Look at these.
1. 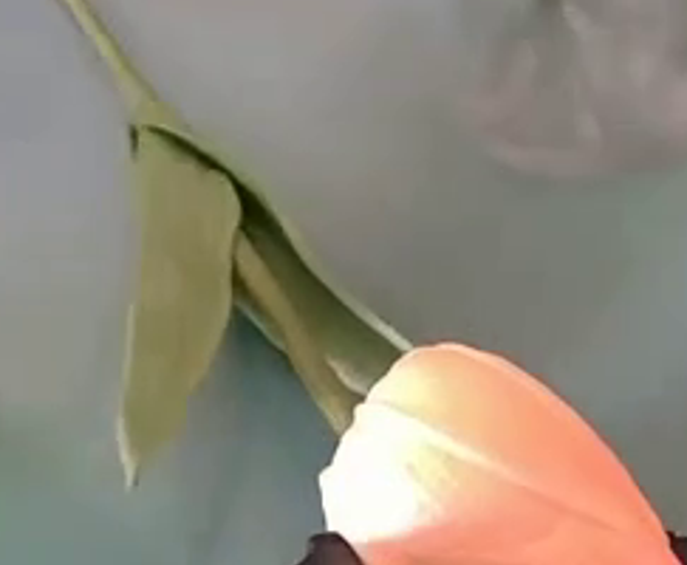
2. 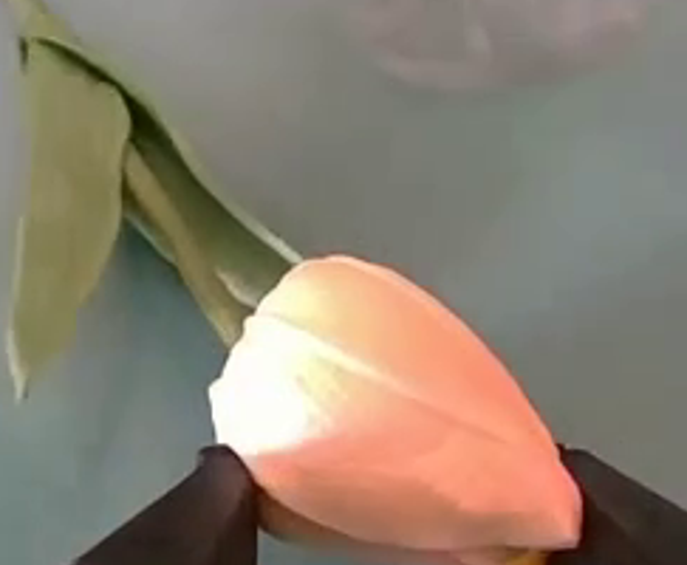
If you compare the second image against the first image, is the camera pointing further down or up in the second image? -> down
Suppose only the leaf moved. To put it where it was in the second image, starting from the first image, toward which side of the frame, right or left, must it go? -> left
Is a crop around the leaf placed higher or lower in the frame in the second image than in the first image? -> higher
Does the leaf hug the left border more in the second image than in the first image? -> yes
